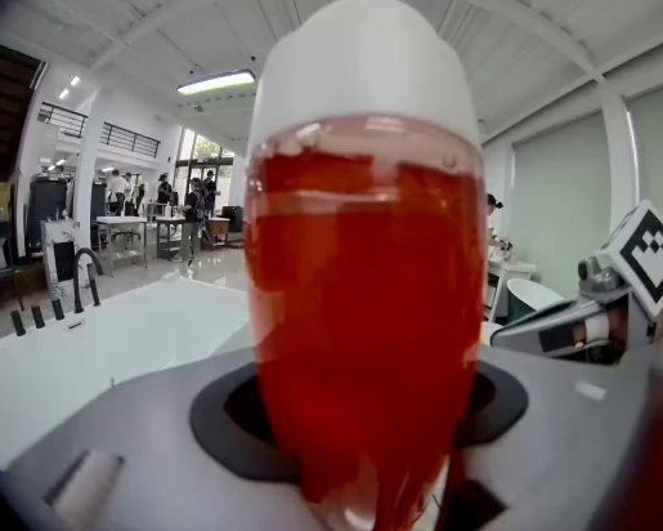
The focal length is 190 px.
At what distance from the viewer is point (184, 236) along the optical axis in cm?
315.2

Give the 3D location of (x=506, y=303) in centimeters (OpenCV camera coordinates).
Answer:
(189.3, 47.3, 163.5)

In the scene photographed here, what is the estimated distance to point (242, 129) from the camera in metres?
3.661

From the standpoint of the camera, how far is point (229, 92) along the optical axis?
2.200 meters

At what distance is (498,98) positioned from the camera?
135.4 centimetres

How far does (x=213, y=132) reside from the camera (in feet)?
11.598

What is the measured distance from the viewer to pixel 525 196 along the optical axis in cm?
176.8

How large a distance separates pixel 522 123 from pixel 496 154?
2.144 feet

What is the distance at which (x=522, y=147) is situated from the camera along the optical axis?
1678mm

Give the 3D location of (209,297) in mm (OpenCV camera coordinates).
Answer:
(-708, 191, 1055)

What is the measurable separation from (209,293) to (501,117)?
389.8 centimetres

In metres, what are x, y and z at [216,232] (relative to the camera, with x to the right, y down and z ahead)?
(-2.846, -0.756, 4.486)

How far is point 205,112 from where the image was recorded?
8.169ft

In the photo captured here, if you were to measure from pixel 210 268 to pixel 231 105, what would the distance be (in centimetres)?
271.4

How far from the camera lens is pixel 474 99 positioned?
1559mm

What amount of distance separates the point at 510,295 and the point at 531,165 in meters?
2.003
